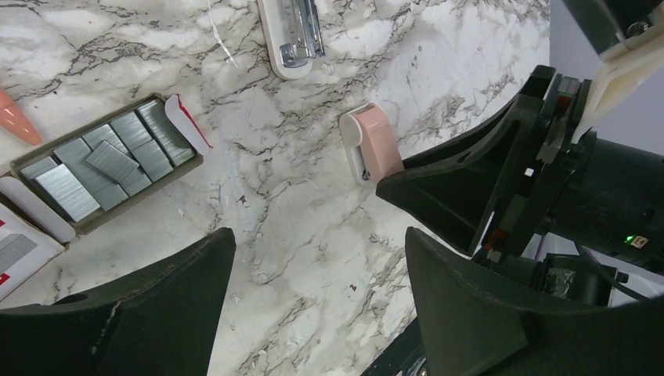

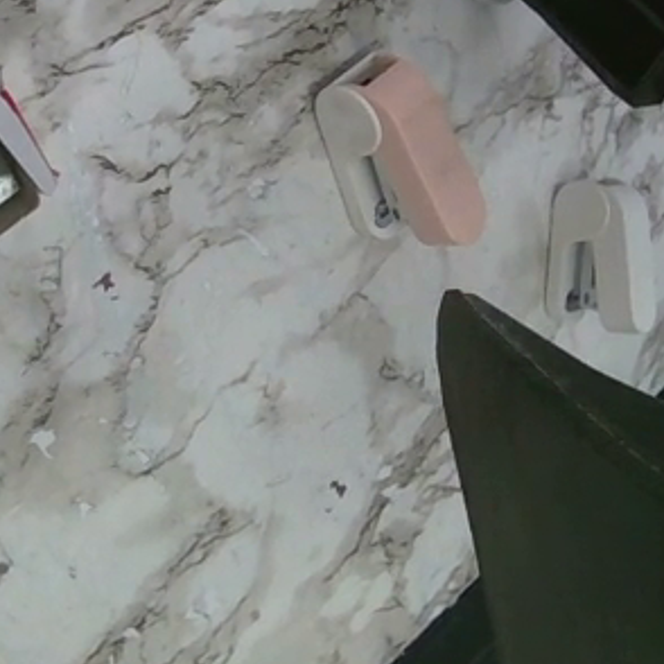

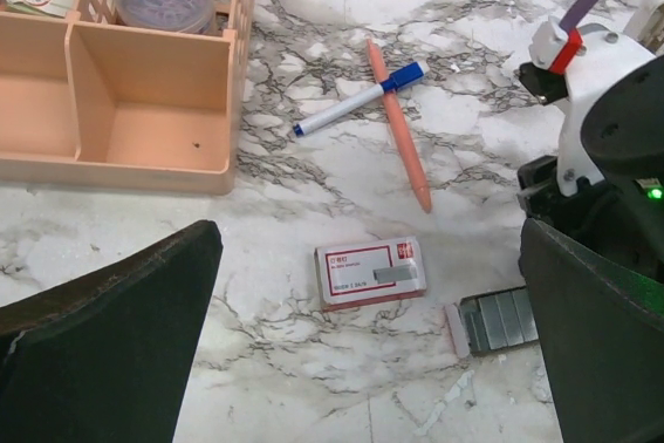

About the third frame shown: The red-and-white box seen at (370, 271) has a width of 1.5 inches.
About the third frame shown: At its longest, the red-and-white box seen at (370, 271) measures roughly 2.7 inches.
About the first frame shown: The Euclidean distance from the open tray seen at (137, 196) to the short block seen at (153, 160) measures 0.8 inches.
